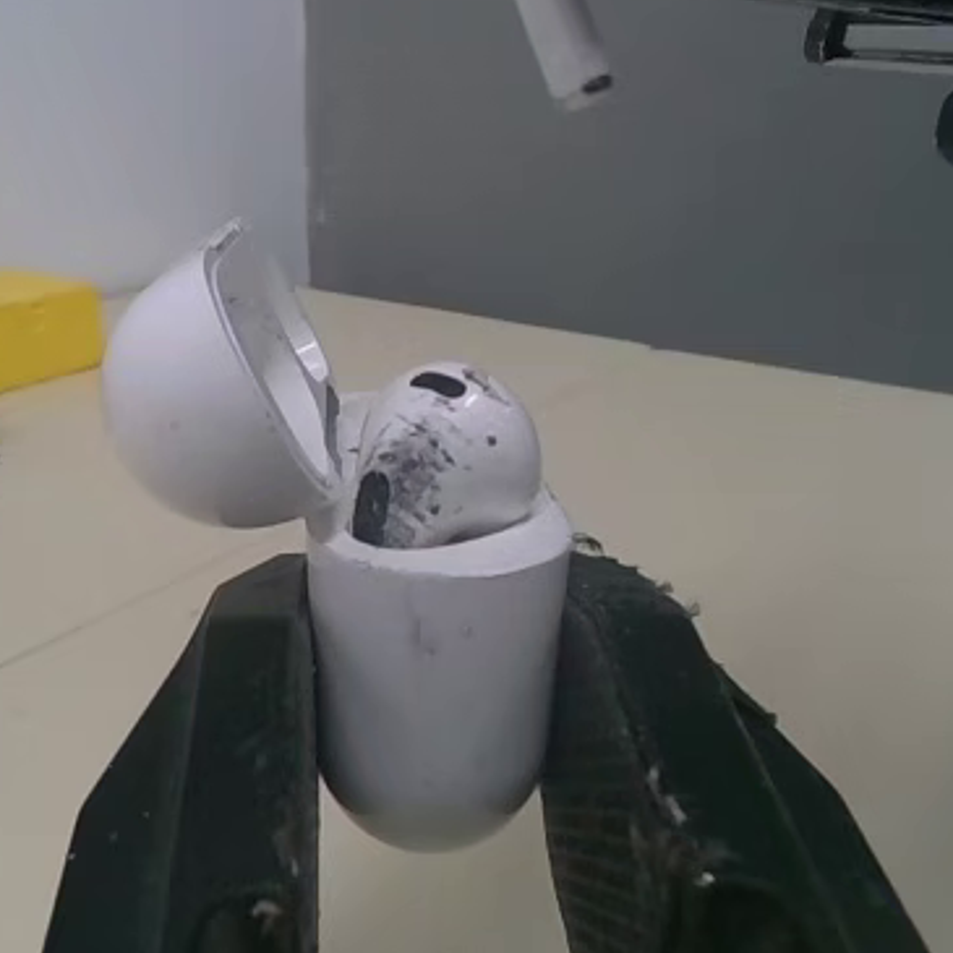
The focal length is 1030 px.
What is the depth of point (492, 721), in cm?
7.6
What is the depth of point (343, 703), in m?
0.080
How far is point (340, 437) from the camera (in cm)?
7.6
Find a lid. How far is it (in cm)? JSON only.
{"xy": [218, 372], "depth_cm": 6.6}
